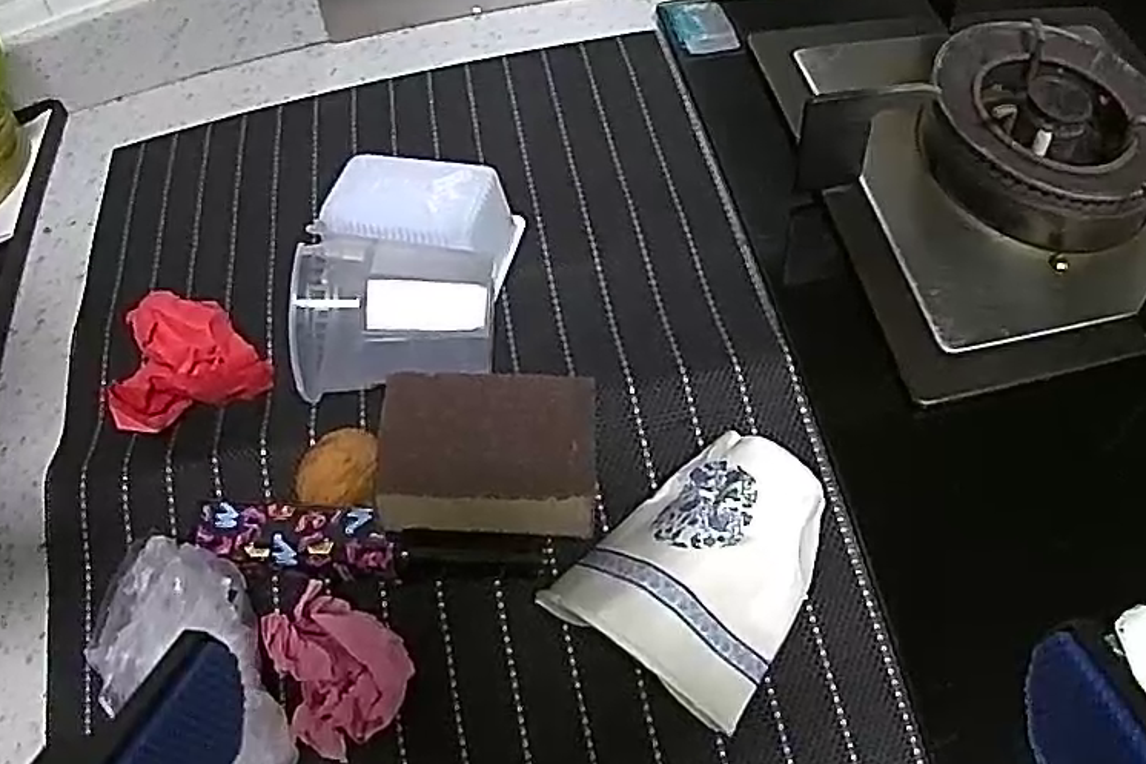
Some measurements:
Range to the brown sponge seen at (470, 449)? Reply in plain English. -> The distance between the lens and the brown sponge seen at (470, 449) is 0.297 meters.
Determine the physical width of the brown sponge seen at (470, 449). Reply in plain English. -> The width across the brown sponge seen at (470, 449) works out to 0.068 meters.
